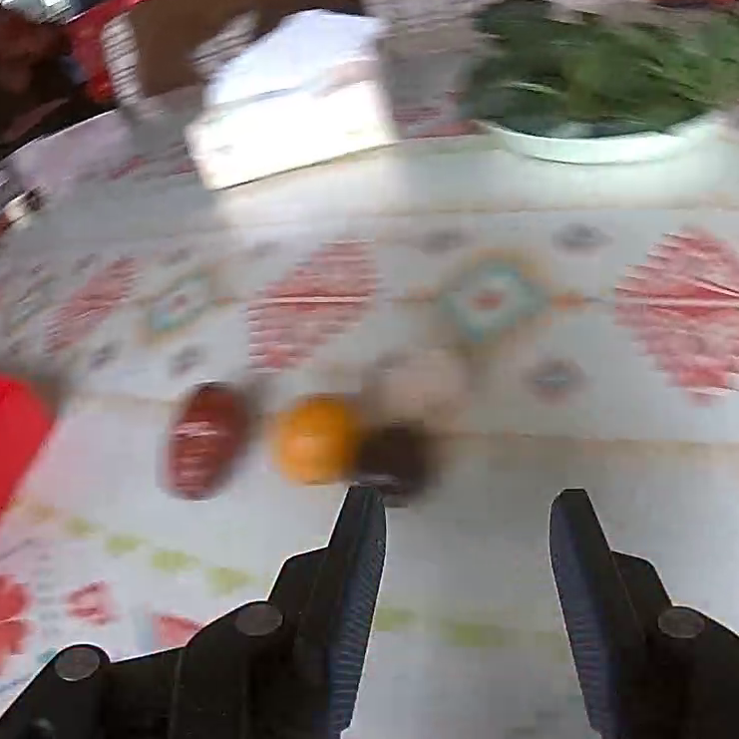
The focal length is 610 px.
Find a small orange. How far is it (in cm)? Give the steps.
Pixel: (319, 430)
Endpoints: (316, 396), (316, 483)
Size in pixels = 483 - 396 = 87 px
True size ~ 3.0 cm
Depth = focal length * true size / size in pixels = 610 * 3.0 / 87 = 21.0 cm
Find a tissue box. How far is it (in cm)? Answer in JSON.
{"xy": [302, 97], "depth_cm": 37.5}
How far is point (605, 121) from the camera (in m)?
0.304
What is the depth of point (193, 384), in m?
0.275
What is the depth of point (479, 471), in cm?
21.0
